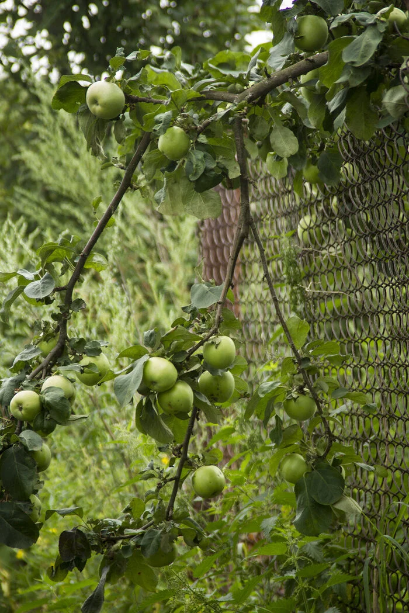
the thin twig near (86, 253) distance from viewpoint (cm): 170
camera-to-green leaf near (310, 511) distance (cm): 154
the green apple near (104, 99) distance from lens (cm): 158
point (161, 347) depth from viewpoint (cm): 152
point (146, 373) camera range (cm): 147
